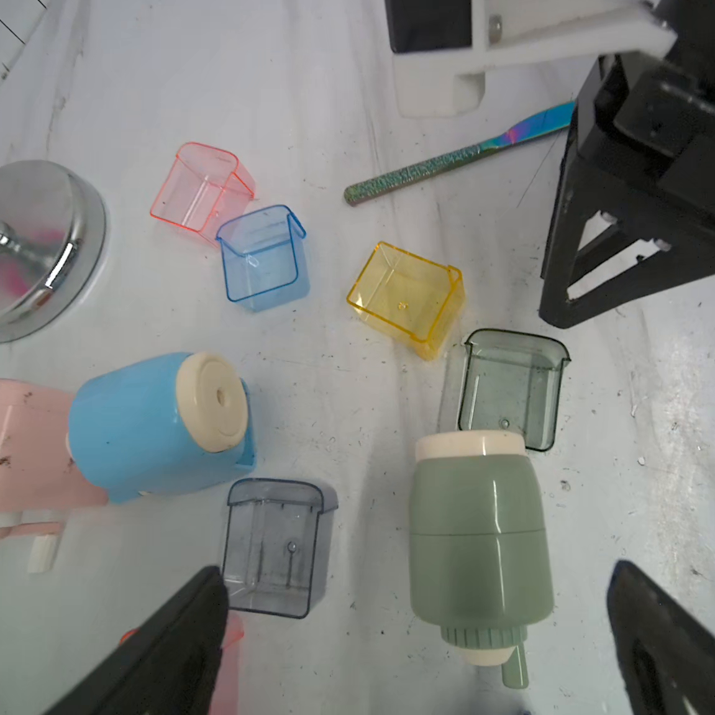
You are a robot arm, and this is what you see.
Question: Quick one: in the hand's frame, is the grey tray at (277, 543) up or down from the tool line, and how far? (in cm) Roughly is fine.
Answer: 12 centimeters down

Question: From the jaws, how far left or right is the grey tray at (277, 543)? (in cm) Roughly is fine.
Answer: 7 centimeters to the left

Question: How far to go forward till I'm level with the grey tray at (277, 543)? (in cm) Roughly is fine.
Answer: ~11 centimeters

